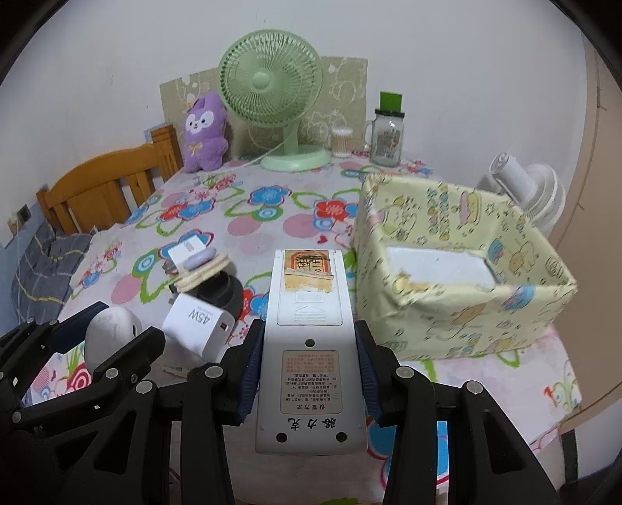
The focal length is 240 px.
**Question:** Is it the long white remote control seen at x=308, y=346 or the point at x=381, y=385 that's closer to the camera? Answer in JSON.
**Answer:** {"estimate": "point at x=381, y=385"}

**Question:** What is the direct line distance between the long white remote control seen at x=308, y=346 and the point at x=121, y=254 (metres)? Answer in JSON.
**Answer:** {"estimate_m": 0.379}

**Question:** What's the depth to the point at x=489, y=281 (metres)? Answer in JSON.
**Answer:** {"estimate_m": 0.235}

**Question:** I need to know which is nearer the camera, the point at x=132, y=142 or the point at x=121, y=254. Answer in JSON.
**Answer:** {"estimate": "point at x=121, y=254"}

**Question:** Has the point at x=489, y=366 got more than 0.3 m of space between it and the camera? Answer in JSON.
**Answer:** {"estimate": false}

